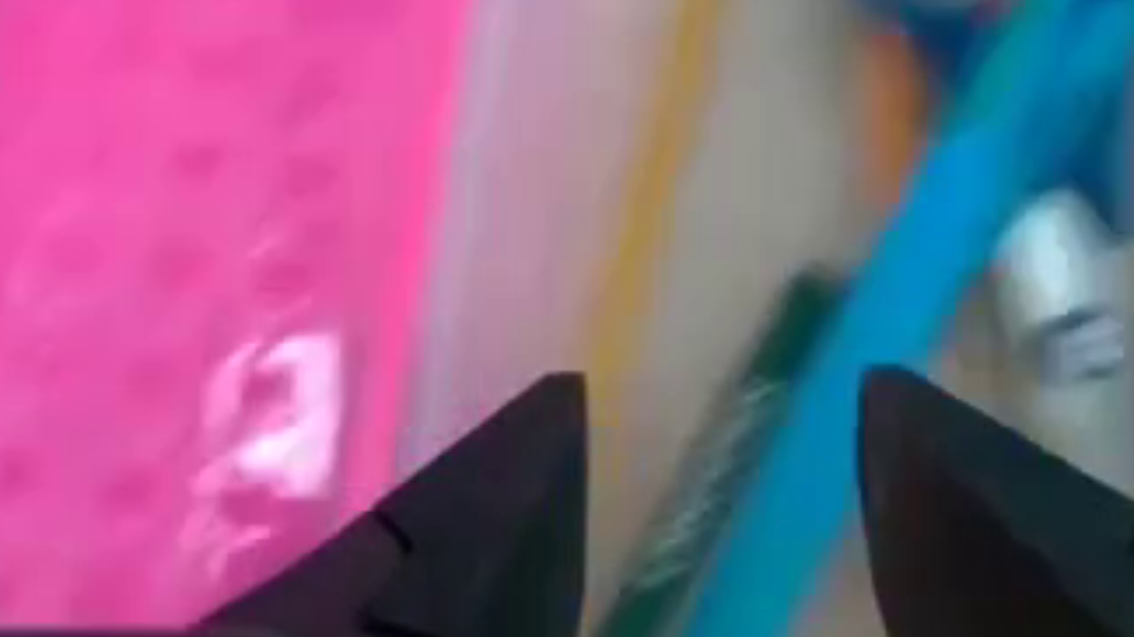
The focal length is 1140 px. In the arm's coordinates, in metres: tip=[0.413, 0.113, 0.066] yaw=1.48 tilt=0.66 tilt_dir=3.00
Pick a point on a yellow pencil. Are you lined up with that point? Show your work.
Yellow pencil: pixel (673, 82)
Going straight down, the gripper lands at: (686, 476)
Gap right in the image ≈ -0.001 m
Gap up in the image ≈ 0.062 m
Image right, in the arm's axes = (cos(yaw), sin(yaw)) = (cos(1.48), sin(1.48)) = (0.091, 0.996)
Image up, in the arm's axes = (-sin(yaw), cos(yaw)) = (-0.996, 0.091)
Move = gap right × image right + gap up × image up = -0.001 × (0.091, 0.996) + 0.062 × (-0.996, 0.091) = (-0.062, 0.005) m
Goal = tip + move = (0.413, 0.113) + (-0.062, 0.005) = (0.351, 0.118) m
Distance to move = √((-0.062)² + 0.005²) = 0.062 m
Lined up (within 0.02 m)? 0.062 ≥ 0.02, so no
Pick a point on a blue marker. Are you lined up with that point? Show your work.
Blue marker: pixel (901, 327)
Going straight down, the gripper lands at: (686, 476)
Gap right in the image ≈ 0.028 m
Gap up in the image ≈ 0.019 m
Image right, in the arm's axes = (cos(yaw), sin(yaw)) = (cos(1.48), sin(1.48)) = (0.091, 0.996)
Image up, in the arm's axes = (-sin(yaw), cos(yaw)) = (-0.996, 0.091)
Move = gap right × image right + gap up × image up = 0.028 × (0.091, 0.996) + 0.019 × (-0.996, 0.091) = (-0.016, 0.030) m
Goal = tip + move = (0.413, 0.113) + (-0.016, 0.030) = (0.397, 0.143) m
Distance to move = √((-0.016)² + 0.030²) = 0.034 m
Lined up (within 0.02 m)? 0.034 ≥ 0.02, so no
